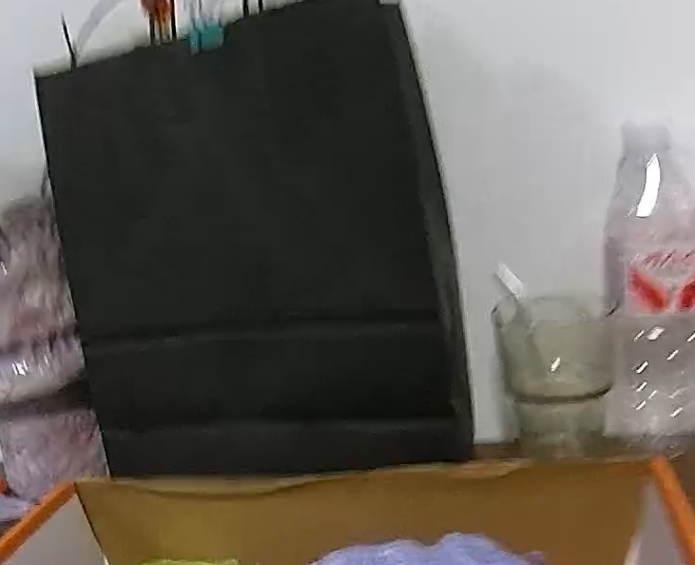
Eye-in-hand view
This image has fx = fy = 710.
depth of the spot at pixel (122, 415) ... 481 mm.
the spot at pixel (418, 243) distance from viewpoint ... 401 mm.
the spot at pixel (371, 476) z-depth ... 346 mm.
